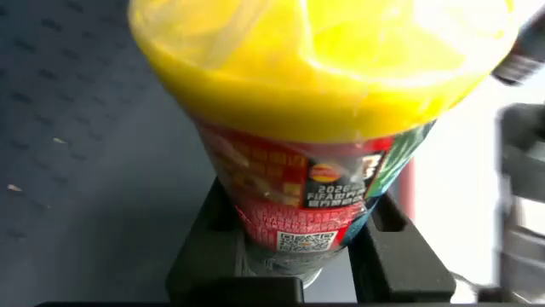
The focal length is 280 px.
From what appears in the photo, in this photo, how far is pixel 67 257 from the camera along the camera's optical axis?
0.223 m

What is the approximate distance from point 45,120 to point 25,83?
3.2 cm

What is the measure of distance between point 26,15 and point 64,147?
10.2 centimetres

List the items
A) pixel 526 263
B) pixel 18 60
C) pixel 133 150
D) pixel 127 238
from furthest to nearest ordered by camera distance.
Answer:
pixel 526 263 → pixel 133 150 → pixel 127 238 → pixel 18 60

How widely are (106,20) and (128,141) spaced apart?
113 mm

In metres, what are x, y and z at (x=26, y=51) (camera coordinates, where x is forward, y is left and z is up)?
(0.195, 0.170, 0.075)

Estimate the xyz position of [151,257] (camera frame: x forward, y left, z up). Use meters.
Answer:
(0.224, 0.096, -0.079)

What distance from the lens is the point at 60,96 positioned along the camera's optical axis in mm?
227

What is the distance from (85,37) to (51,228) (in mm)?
163

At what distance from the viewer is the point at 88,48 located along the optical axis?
0.243 metres

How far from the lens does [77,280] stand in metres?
0.213

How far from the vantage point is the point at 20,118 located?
0.202 metres

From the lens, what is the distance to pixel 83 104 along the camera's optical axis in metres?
0.251

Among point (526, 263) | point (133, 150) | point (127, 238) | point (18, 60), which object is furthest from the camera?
point (526, 263)

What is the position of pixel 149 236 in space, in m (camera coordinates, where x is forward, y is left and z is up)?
(0.233, 0.101, -0.064)

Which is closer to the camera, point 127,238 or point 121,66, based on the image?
point 127,238

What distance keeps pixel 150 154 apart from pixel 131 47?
11.7cm

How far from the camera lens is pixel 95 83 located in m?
0.258

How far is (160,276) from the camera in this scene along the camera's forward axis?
0.217m

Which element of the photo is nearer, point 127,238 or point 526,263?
point 127,238

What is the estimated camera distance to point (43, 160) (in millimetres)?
226

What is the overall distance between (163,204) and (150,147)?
0.067m
